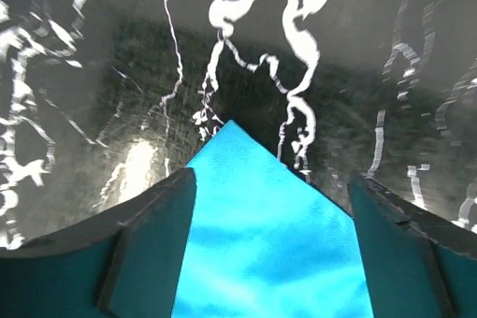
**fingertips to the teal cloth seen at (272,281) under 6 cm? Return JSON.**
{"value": false}

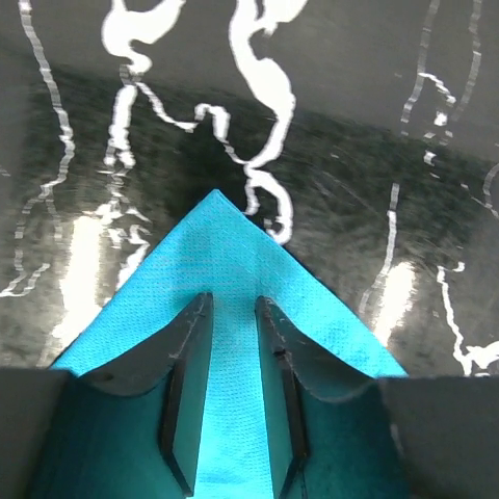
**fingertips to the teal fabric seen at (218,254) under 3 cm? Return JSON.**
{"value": true}

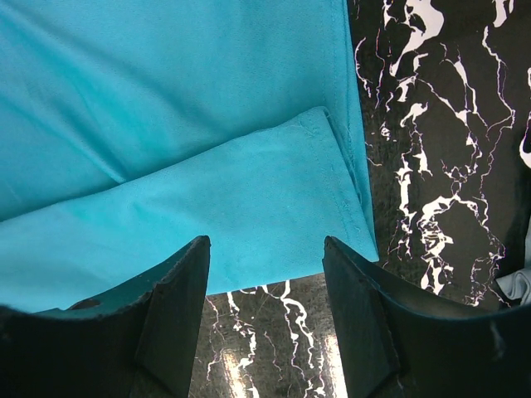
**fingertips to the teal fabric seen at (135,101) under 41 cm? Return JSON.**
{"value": true}

